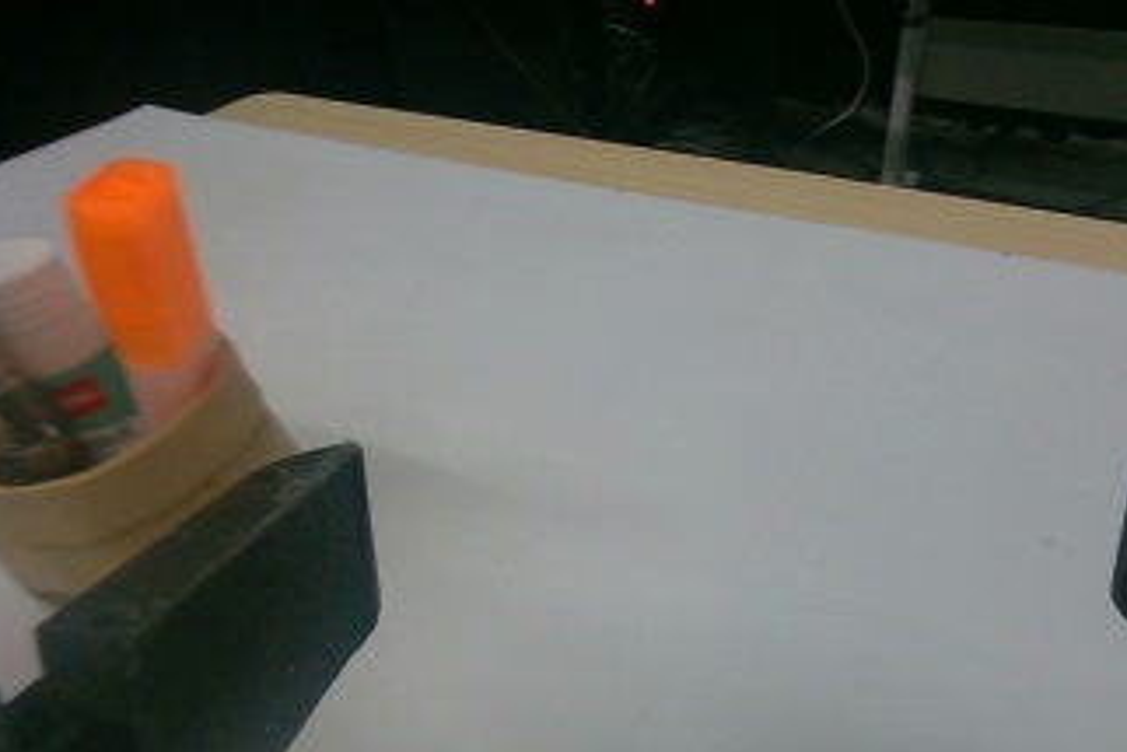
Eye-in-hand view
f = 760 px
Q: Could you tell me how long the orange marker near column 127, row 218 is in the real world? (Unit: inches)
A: 2.2 inches
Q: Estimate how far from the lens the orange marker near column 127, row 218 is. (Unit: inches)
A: 5.9 inches
